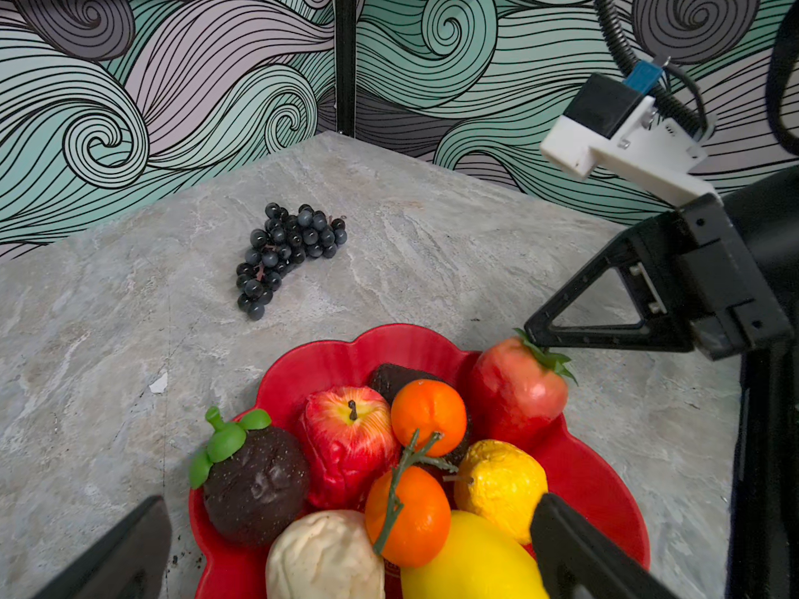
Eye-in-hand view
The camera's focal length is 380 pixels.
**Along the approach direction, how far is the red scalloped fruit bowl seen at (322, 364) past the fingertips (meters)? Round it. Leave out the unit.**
0.18

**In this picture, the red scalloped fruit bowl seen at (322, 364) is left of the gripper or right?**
left

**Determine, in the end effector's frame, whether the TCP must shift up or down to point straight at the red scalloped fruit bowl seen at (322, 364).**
down

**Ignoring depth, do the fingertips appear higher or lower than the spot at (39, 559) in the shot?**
higher

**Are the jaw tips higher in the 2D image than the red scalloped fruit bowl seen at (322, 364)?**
no

